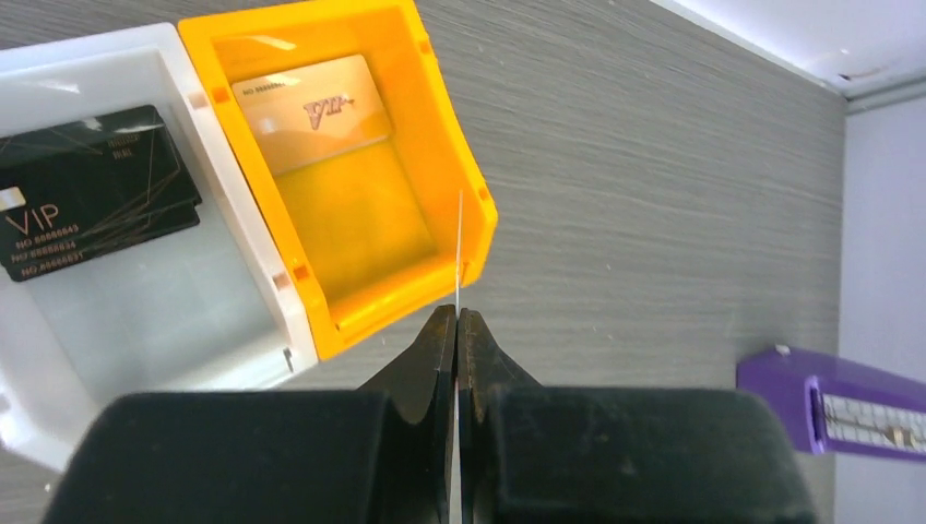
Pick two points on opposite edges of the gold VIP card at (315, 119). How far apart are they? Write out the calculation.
Real size ≈ 5.6 cm
Endpoints: (298, 67), (328, 156)
Apparent size = √((328 − 298)² + (156 − 67)²) = 94 px
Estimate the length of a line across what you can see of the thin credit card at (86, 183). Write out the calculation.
Real size ≈ 5.5 cm
Endpoints: (68, 123), (101, 230)
Apparent size = √((101 − 68)² + (230 − 123)²) = 112 px
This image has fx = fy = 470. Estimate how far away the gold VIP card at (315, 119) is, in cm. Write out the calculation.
Distance from the camera = focal length × real size ÷ apparent size = 470 × 5.6 ÷ 94 = 28.0 cm
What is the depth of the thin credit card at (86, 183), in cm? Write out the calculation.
Distance from the camera = focal length × real size ÷ apparent size = 470 × 5.5 ÷ 112 = 23.1 cm
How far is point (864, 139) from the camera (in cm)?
65.1
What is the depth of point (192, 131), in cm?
22.8
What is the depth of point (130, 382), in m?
0.258
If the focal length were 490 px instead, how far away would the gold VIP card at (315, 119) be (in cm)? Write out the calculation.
Distance from the camera = focal length × real size ÷ apparent size = 490 × 5.6 ÷ 94 = 29.2 cm
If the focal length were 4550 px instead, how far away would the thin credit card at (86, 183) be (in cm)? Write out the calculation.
Distance from the camera = focal length × real size ÷ apparent size = 4550 × 5.5 ÷ 112 = 223.4 cm
